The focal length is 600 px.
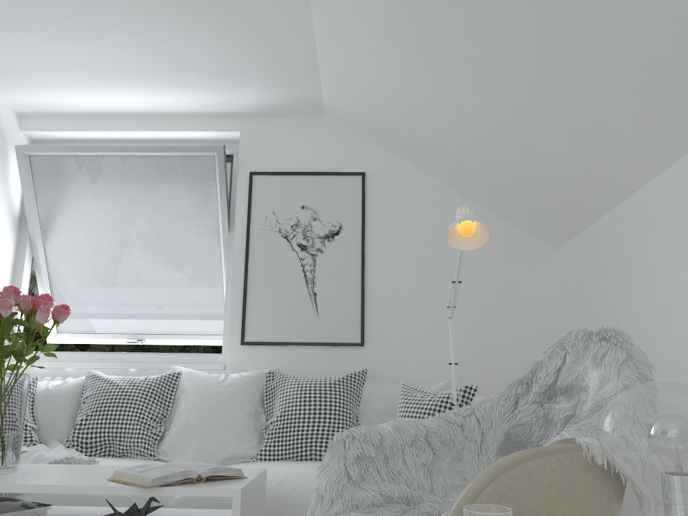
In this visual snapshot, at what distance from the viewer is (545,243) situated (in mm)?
3572

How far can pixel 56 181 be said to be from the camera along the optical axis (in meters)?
3.76

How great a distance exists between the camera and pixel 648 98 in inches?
78.5

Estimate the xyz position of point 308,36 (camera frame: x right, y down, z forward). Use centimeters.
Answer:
(-18, -109, 294)

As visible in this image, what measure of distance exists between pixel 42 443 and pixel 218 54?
2.12m

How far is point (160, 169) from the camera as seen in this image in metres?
3.71

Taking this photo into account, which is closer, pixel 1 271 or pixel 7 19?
pixel 7 19

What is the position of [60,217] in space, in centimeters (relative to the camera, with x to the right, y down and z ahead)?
(-182, -26, 382)

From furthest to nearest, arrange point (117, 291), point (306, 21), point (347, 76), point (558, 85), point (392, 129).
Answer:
point (117, 291), point (392, 129), point (347, 76), point (306, 21), point (558, 85)

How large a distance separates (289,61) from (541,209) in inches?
61.5

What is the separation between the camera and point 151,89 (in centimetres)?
348

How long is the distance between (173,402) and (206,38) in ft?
6.05

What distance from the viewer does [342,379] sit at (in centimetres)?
299

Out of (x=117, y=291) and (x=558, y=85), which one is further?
(x=117, y=291)

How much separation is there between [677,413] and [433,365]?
2764 millimetres

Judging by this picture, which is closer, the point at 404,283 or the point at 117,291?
the point at 404,283

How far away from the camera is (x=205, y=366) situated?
3.40m

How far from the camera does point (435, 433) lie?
1.75 metres

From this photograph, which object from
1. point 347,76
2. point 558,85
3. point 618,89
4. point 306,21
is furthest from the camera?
point 347,76

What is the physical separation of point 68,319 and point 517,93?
127 inches

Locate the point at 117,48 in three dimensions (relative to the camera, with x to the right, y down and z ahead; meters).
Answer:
(-1.17, -1.08, 3.07)

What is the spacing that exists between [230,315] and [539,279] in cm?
184

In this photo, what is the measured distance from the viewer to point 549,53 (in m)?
2.08
